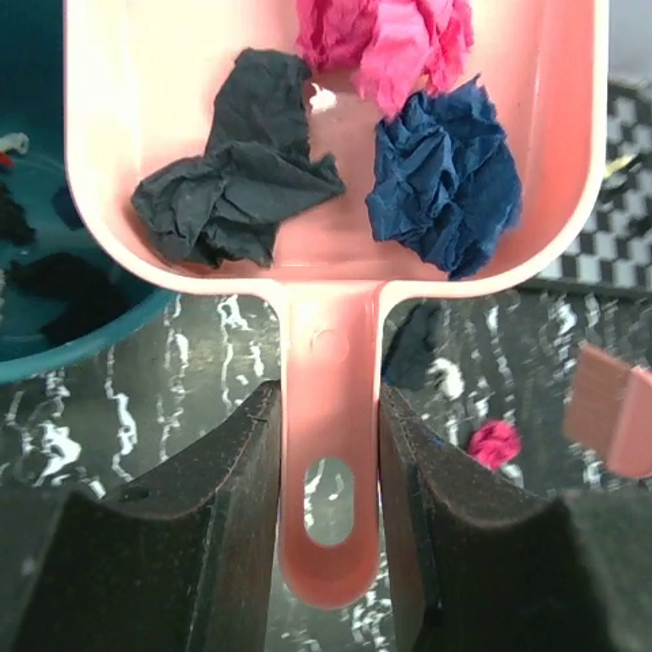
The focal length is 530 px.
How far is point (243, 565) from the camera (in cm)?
7.6
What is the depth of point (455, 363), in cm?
61.8
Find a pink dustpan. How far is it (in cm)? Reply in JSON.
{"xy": [330, 340], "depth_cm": 13.9}
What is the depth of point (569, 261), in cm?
68.9
